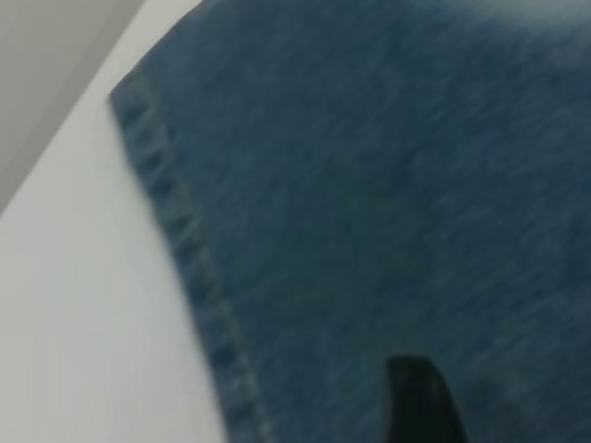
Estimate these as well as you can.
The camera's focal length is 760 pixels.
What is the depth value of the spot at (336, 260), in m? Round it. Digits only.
0.23
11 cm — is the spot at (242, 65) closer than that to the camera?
No
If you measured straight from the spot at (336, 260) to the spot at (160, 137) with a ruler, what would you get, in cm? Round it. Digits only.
9
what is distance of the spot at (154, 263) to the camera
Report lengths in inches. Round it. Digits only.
11
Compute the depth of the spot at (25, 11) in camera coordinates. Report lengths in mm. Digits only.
334
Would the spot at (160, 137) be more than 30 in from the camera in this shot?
No
